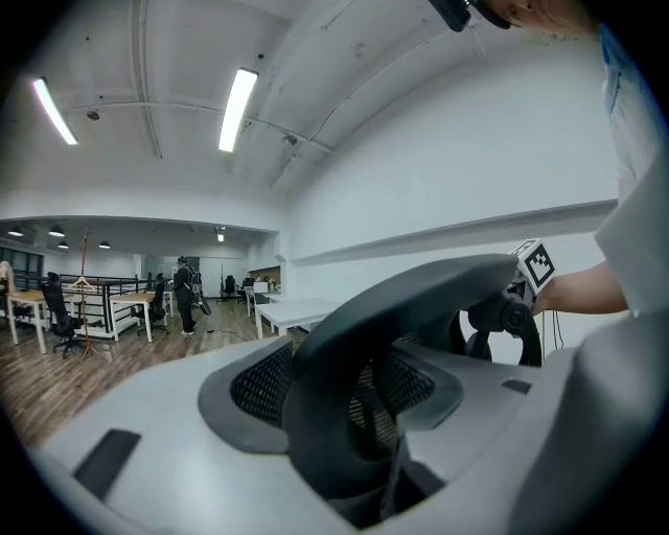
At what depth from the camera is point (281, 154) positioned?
94.90 inches

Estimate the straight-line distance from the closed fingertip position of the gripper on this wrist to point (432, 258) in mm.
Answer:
1428

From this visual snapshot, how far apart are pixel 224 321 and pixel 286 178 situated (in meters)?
3.741

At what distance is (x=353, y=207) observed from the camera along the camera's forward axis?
5.962ft

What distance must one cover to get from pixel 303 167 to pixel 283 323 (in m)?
2.637

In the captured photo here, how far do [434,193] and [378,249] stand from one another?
801mm

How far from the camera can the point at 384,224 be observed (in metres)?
1.482

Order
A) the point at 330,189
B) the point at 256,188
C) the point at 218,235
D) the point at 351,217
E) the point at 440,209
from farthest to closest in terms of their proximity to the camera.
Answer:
1. the point at 218,235
2. the point at 256,188
3. the point at 330,189
4. the point at 351,217
5. the point at 440,209

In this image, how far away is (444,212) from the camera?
1041 mm

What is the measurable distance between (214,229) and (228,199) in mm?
3278

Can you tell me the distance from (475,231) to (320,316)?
1.562 meters

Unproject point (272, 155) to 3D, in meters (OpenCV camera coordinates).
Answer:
(-1.114, -1.977, 2.417)

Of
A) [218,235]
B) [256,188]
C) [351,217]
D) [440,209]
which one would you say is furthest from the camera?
[218,235]

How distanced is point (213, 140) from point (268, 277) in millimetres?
3881

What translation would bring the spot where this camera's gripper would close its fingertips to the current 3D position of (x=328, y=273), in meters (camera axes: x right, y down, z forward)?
(-0.087, 0.088, 2.302)

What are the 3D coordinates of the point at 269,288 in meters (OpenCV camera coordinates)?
(-1.930, 0.743, 4.480)

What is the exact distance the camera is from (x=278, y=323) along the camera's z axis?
129.7 cm

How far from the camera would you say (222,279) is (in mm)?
5139

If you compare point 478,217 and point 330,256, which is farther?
point 330,256

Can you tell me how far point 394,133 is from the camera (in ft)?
4.399

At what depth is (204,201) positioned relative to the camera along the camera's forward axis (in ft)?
7.753

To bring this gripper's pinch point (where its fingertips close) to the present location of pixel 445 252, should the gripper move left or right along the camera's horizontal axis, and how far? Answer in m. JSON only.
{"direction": "right", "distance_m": 0.927}

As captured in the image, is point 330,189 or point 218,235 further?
point 218,235

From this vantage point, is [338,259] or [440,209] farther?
[338,259]

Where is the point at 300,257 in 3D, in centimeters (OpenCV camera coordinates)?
(-60.7, -11.9, 282.8)

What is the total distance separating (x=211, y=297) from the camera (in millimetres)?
4908

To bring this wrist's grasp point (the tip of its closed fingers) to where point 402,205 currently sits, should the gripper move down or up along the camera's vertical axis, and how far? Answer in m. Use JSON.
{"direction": "up", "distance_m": 0.592}
